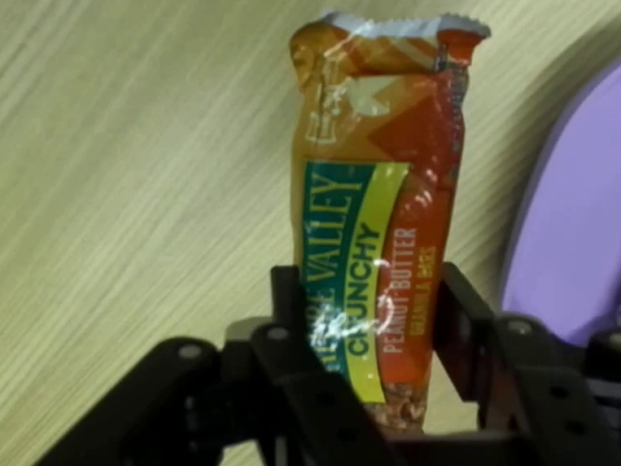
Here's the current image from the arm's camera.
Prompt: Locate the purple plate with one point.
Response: (601, 189)

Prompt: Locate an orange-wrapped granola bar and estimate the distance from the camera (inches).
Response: (376, 217), 5.7 inches

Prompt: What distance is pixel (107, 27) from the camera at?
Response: roughly 9.7 inches

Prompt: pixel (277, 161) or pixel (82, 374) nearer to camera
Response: pixel (277, 161)

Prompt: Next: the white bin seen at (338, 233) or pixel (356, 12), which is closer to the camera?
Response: No white bin in view, so I can't say.

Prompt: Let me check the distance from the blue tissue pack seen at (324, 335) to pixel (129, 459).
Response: I can't tell, because I don't see any blue tissue pack.

